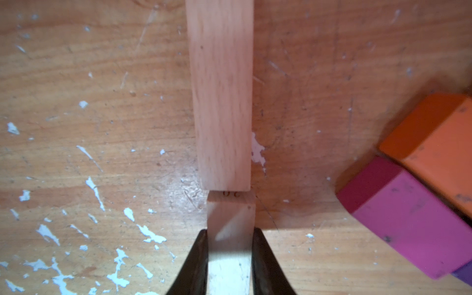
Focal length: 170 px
To be horizontally centred in the photo, the magenta block near 387,200 would need to move left.
Left/right direction to push the plain wood block near 220,21 to the magenta block near 387,200: right.
In this photo, the way the orange block near 417,142 must go, left or right, to reach the plain wood block near 220,21 is left.
